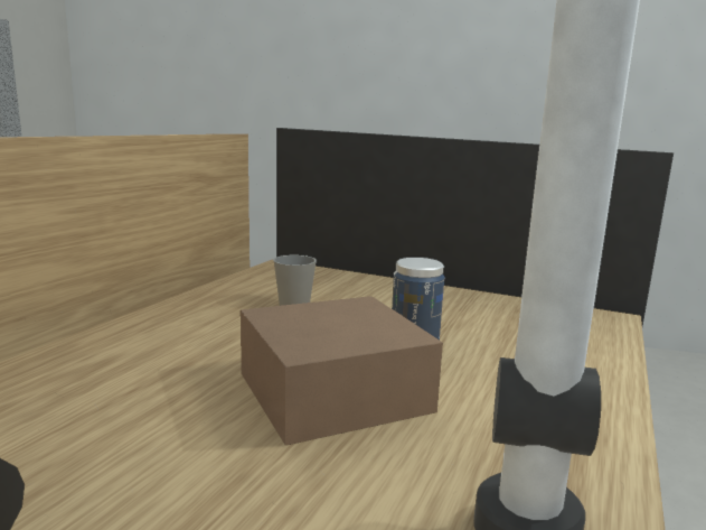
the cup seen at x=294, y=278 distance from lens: 41.2 inches
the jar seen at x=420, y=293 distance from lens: 34.6 inches
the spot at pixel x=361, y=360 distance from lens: 25.9 inches
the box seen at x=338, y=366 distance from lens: 25.5 inches
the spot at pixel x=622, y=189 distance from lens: 44.4 inches
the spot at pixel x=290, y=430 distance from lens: 25.3 inches
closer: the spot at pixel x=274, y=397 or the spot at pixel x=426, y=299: the spot at pixel x=274, y=397
